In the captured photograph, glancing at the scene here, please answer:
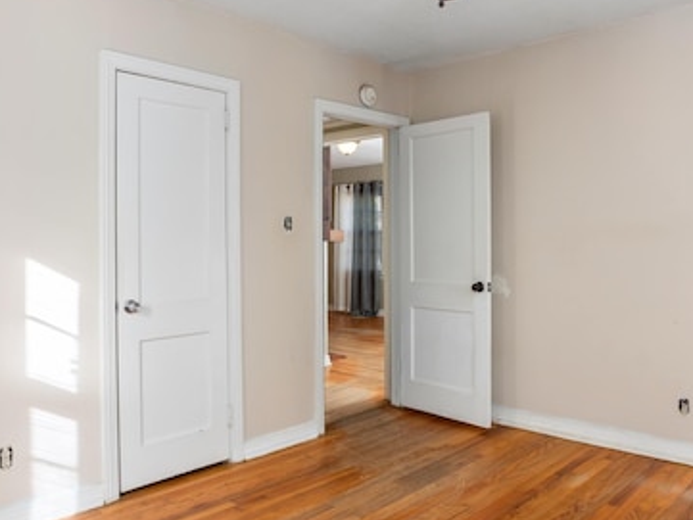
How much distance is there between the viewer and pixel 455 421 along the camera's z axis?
4.16 meters

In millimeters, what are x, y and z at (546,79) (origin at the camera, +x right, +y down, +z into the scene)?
(1343, -1210, 3831)

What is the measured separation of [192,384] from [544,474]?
2020mm

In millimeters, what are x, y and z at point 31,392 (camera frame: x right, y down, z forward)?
(-1422, 601, 2729)

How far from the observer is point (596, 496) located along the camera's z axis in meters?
2.89

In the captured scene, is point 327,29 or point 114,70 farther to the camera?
point 327,29

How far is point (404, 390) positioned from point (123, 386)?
2.20m

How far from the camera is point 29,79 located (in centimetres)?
273

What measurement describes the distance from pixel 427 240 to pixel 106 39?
2445 mm

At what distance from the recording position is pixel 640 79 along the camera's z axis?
3427mm

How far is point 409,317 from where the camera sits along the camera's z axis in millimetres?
4465

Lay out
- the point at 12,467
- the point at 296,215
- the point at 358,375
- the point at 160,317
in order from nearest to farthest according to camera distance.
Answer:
the point at 12,467 → the point at 160,317 → the point at 296,215 → the point at 358,375

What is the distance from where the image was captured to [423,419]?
425 centimetres

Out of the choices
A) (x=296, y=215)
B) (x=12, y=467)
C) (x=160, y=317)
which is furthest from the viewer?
(x=296, y=215)

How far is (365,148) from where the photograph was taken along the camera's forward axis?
27.4ft

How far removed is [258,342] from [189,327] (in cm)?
49

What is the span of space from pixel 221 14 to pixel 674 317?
3.17 metres

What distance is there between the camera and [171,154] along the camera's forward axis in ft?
10.5

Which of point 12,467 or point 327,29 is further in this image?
point 327,29

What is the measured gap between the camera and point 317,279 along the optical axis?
395 cm

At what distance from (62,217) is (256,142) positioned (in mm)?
1206

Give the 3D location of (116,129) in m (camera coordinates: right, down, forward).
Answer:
(-1.15, -0.66, 2.99)

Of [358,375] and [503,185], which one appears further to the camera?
[358,375]
